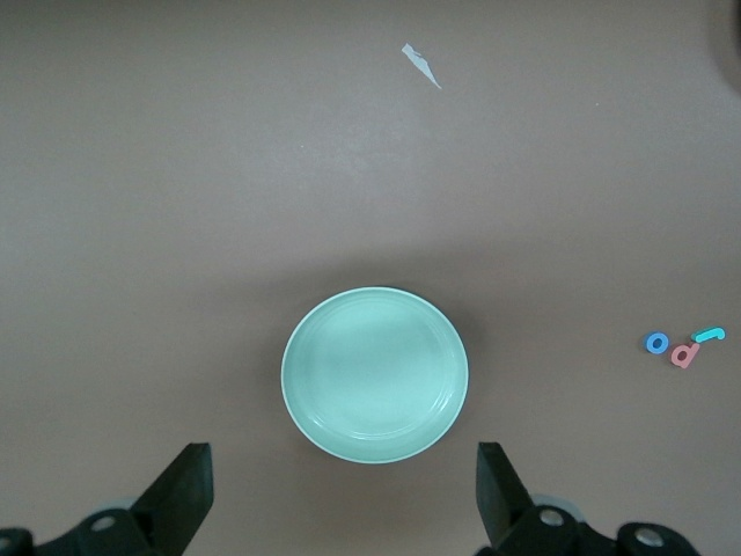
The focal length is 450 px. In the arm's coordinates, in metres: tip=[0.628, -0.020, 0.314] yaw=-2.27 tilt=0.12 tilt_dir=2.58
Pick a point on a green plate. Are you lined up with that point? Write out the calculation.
Green plate: at (374, 377)
Going straight down, the gripper lands at: (359, 279)
Offset right in the picture ≈ 0.014 m
Offset up in the picture ≈ -0.110 m
Picture right, in the arm's axes = (cos(yaw), sin(yaw)) = (cos(-2.27), sin(-2.27)) = (-0.644, -0.765)
Picture up, in the arm's axes = (-sin(yaw), cos(yaw)) = (0.765, -0.644)
Move = offset right × picture right + offset up × picture up = 0.014 × (-0.644, -0.765) + (-0.110) × (0.765, -0.644) = (-0.093, 0.060) m
Goal = tip + move = (0.628, -0.020) + (-0.093, 0.060) = (0.535, 0.040) m
Distance to move = √((-0.093)² + 0.060²) = 0.111 m
Lined up (within 0.02 m)? 0.111 ≥ 0.02, so no
